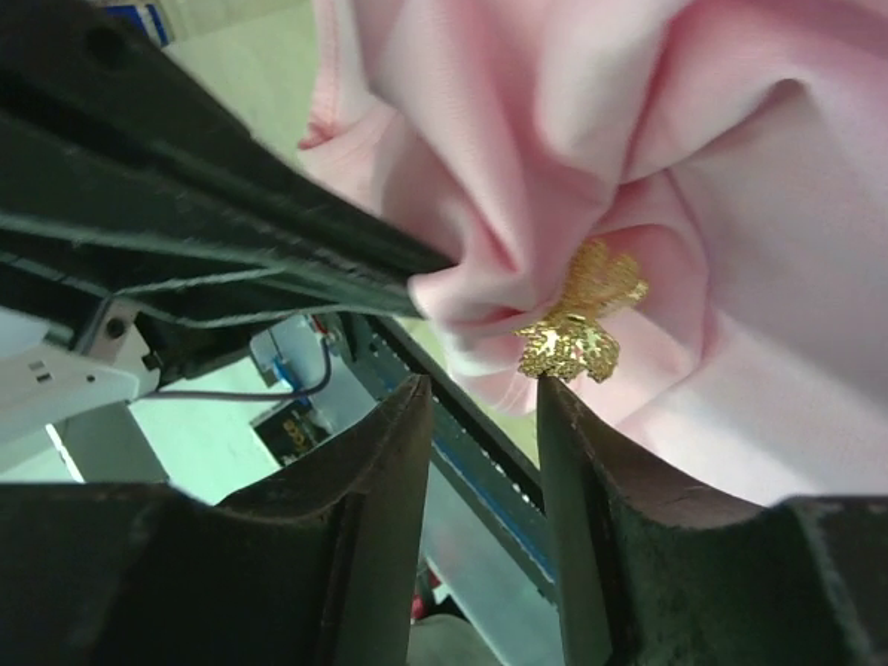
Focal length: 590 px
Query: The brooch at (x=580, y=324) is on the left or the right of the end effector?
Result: right
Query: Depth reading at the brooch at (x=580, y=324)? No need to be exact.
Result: Maybe 15 centimetres.
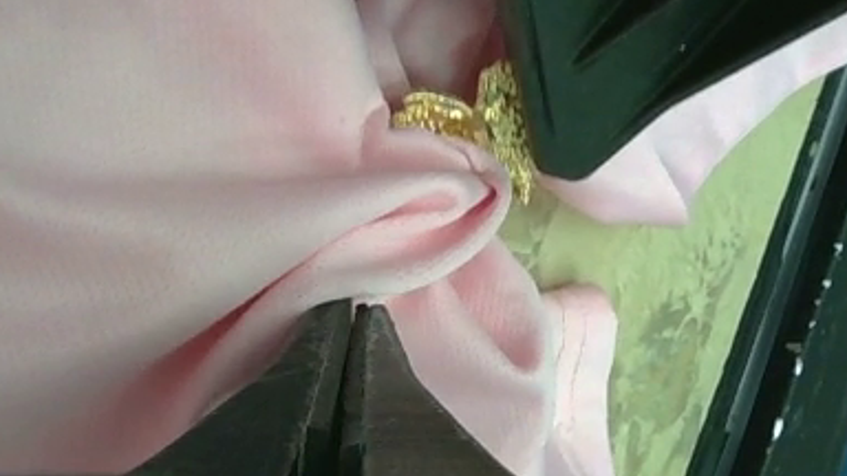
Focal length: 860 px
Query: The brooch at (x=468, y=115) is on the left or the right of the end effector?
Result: right
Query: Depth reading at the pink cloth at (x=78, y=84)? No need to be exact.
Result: Maybe 14 centimetres.
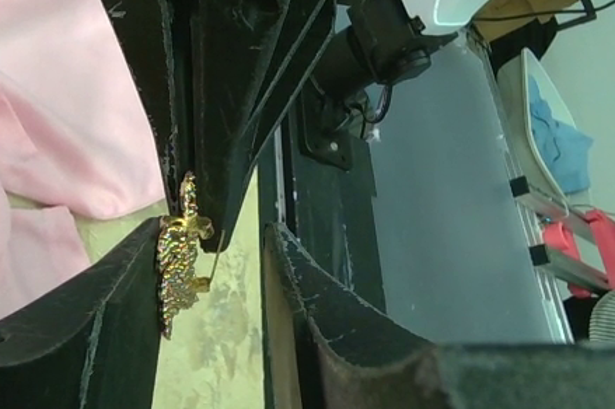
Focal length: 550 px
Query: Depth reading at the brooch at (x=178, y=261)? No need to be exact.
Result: Maybe 14 centimetres.
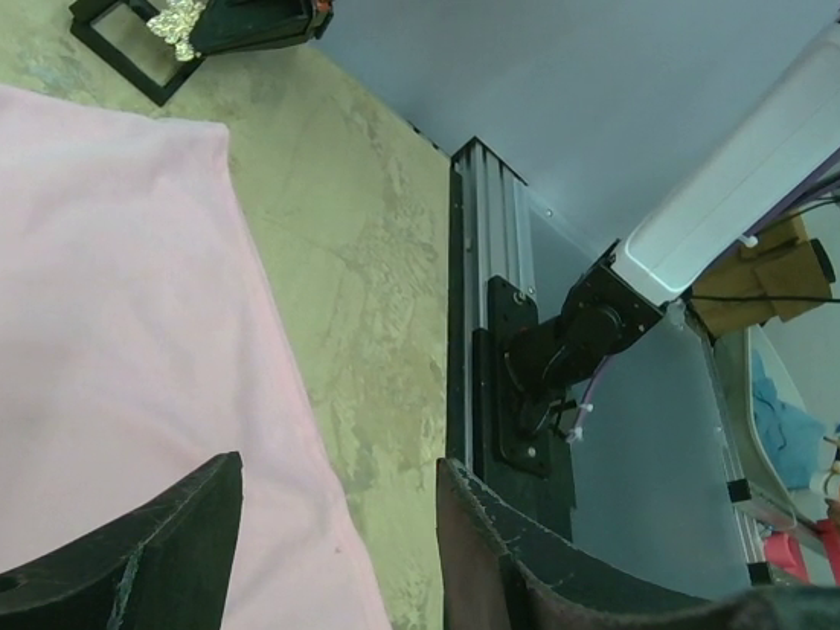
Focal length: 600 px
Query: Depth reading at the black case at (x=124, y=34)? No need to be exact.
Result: Maybe 40 centimetres.
